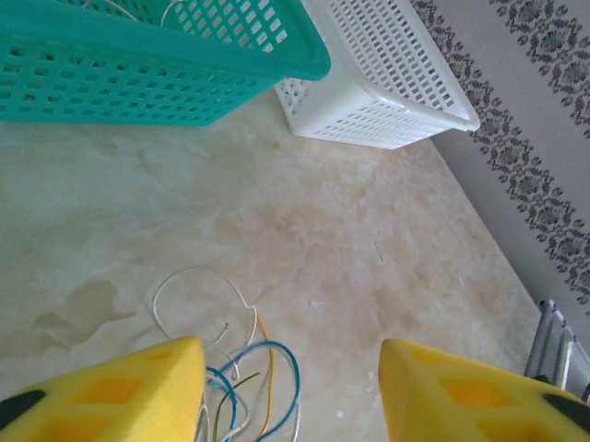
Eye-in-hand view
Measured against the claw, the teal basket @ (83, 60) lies left.
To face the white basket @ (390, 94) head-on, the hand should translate 78 mm to the right and 39 mm up.
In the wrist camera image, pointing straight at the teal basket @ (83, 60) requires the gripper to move up.
